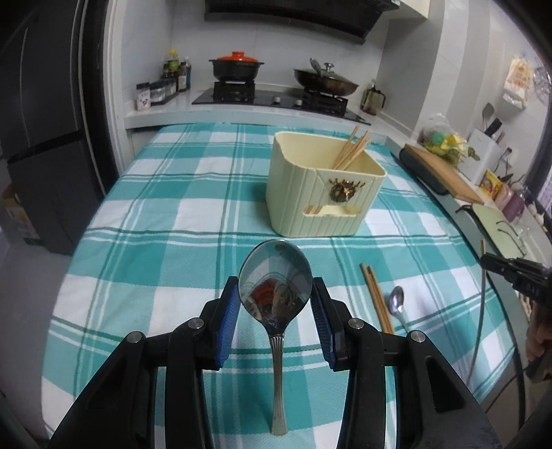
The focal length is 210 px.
Checking the spot at (114, 255) against the spot at (372, 63), the one with less depth is the spot at (114, 255).
By my estimate, the spot at (289, 199) is 0.283 metres from the camera.
The range from the camera to the spot at (312, 120) is 0.679 metres.
